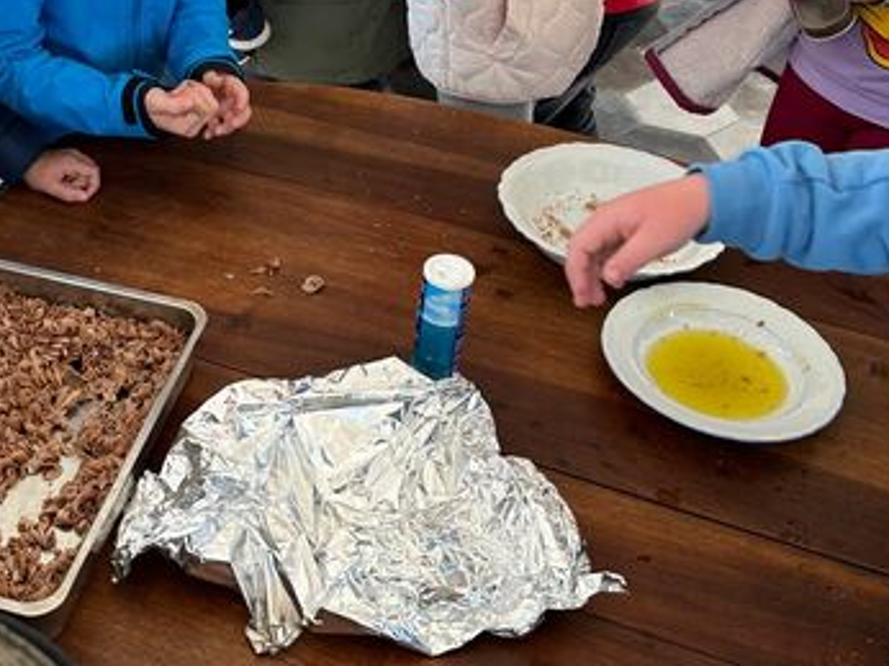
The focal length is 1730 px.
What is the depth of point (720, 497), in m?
1.482
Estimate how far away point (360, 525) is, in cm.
141.0
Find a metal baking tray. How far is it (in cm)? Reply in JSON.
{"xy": [60, 291], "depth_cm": 162.2}
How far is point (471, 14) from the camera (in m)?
2.143
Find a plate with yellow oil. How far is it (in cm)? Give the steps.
Position in the image: (723, 361)
Endpoints: (605, 322), (844, 399)
Apparent span = √((844 − 605)² + (399 − 322)²) = 251 px
Actual span ≈ 23.3 cm
Distance from the camera = focal length × actual span ÷ apparent span = 1730 × 23.3 ÷ 251 = 160.6 cm
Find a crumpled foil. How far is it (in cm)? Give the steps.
Position in the image: (360, 513)
Endpoints: (145, 477), (623, 579)
Apparent span = √((623 − 145)² + (579 − 477)²) = 489 px
Actual span ≈ 40.0 cm
Distance from the camera = focal length × actual span ÷ apparent span = 1730 × 40.0 ÷ 489 = 141.5 cm
